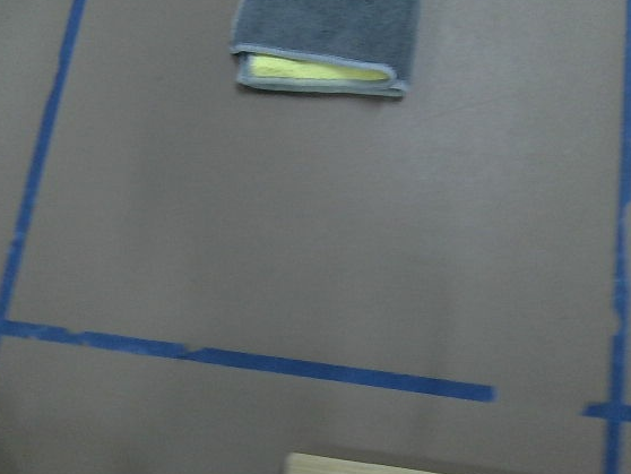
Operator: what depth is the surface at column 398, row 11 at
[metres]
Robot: Approx. 0.359m
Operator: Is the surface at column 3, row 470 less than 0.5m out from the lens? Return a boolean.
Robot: True
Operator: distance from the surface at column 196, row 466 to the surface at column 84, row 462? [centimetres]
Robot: Approx. 7.0cm
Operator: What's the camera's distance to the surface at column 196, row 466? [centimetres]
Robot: Approx. 31.8cm
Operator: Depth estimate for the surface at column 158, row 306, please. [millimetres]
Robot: Approx. 339mm
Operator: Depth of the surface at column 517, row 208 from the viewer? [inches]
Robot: Approx. 13.5in
